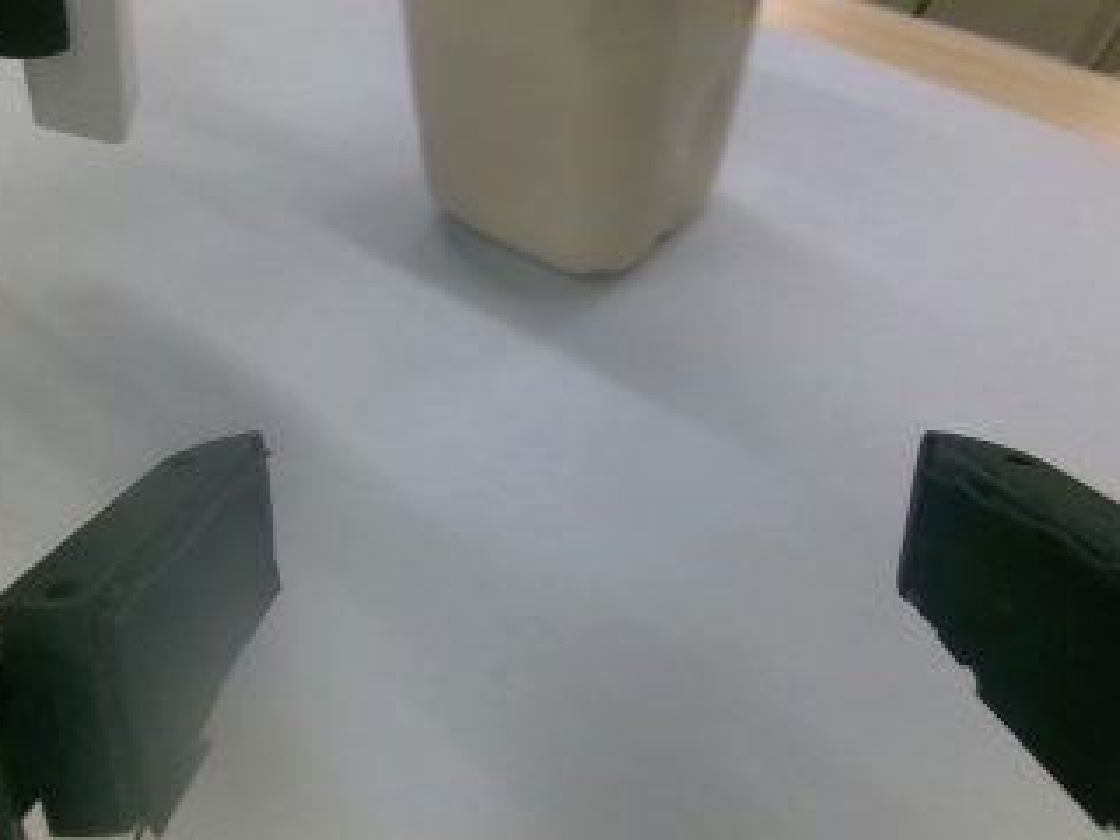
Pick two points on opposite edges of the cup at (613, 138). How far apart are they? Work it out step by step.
True span ≈ 9.3 cm
Edge pixels: (421, 138), (726, 138)
Span in pixels = 726 - 421 = 305 px
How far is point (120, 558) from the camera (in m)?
0.066
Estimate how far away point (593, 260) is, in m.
0.225
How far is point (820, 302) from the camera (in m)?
0.234
